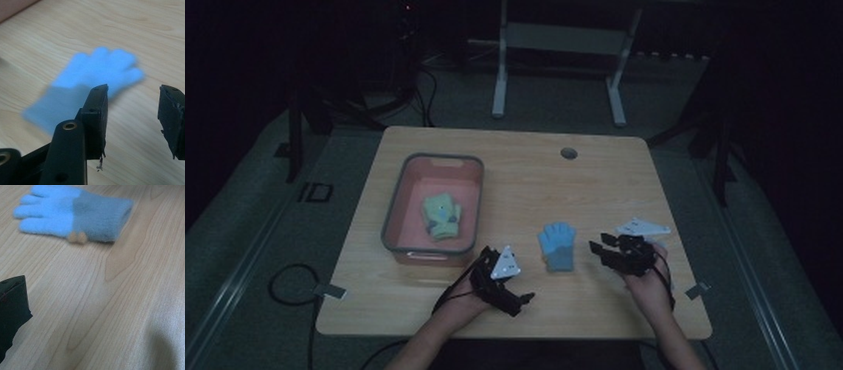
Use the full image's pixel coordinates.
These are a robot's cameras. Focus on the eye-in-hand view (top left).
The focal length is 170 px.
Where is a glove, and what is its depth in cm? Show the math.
Pixel: (96, 76)
Opposite edges: (22, 117), (133, 55)
Size in pixels = √((133 - 22)² + (117 - 55)²) = 127 px
True size ≈ 13.4 cm
Depth = focal length · true size / size in pixels = 170 · 13.4 / 127 = 17.9 cm
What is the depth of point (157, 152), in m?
0.151
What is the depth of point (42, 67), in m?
0.212
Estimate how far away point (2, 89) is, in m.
0.195
